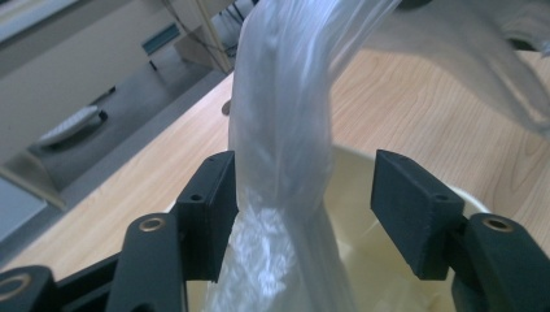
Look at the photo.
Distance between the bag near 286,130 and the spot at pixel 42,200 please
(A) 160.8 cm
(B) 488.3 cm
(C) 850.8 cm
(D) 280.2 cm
A

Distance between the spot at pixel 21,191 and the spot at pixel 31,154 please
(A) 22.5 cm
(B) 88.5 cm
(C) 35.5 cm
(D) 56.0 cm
D

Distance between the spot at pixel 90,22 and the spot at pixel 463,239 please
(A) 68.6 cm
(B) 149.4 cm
B

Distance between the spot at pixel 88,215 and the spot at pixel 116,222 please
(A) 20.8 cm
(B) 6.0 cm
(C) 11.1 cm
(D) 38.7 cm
B

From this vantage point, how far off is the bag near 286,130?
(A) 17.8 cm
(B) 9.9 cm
B

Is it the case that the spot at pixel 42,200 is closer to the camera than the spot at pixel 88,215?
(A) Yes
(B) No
B

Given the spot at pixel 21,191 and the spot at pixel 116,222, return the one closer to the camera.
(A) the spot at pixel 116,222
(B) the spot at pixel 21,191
A

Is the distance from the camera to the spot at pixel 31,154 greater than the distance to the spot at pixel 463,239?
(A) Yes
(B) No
A

